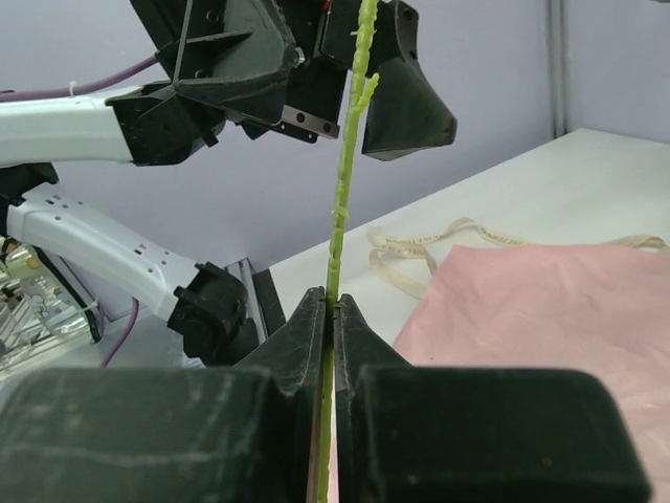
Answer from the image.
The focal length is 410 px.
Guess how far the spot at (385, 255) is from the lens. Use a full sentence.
The spot at (385, 255) lies at roughly 26.0 inches from the camera.
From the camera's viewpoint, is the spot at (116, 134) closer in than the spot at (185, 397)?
No.
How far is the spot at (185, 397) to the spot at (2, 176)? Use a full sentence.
The segment joining the spot at (185, 397) and the spot at (2, 176) has a length of 19.8 inches.
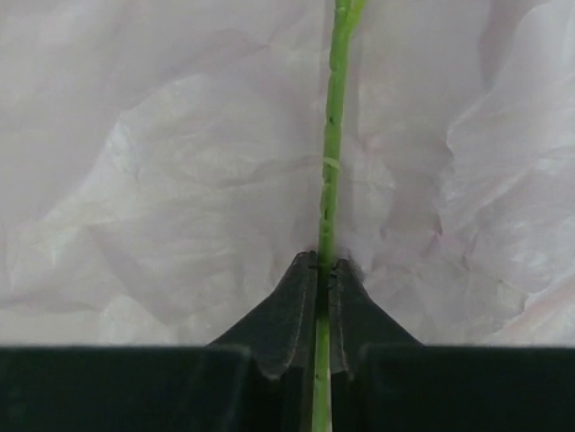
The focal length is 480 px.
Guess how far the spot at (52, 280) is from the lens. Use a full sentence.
The spot at (52, 280) lies at roughly 6.6 inches from the camera.
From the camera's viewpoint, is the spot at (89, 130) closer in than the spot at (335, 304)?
No.
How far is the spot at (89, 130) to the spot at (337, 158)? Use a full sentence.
The segment joining the spot at (89, 130) and the spot at (337, 158) has a length of 3.2 inches.
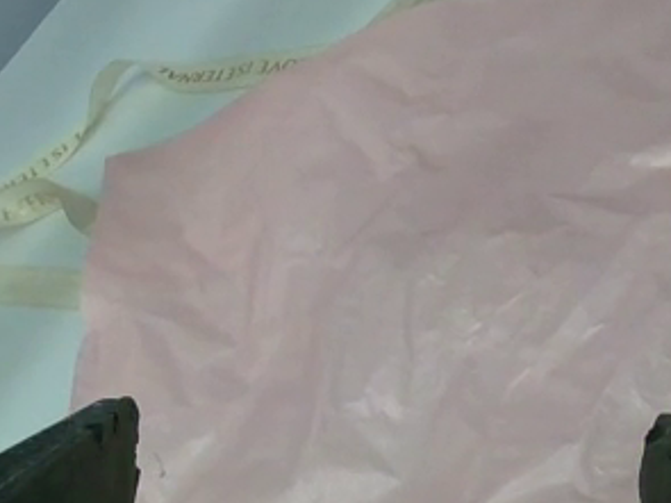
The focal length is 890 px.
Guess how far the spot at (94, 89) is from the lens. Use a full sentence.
The spot at (94, 89) lies at roughly 23.5 inches from the camera.
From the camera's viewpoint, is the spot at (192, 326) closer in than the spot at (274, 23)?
Yes.
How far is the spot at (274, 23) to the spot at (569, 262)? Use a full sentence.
The segment joining the spot at (274, 23) and the spot at (569, 262) has a length of 11.1 inches.
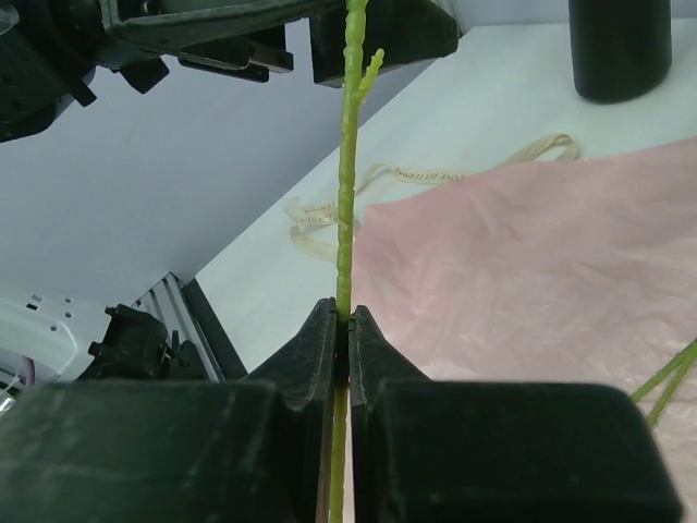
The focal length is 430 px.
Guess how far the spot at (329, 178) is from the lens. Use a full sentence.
The spot at (329, 178) lies at roughly 27.7 inches from the camera.
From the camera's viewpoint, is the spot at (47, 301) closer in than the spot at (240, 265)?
Yes.
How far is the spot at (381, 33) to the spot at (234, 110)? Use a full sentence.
The segment joining the spot at (381, 33) and the spot at (234, 110) has a length of 22.9 inches.
